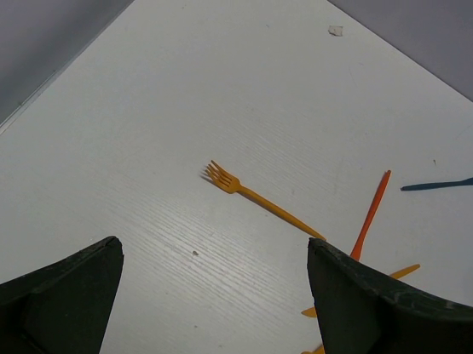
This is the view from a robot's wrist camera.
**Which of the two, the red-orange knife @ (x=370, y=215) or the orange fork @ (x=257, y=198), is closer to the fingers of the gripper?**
The closer one is the orange fork.

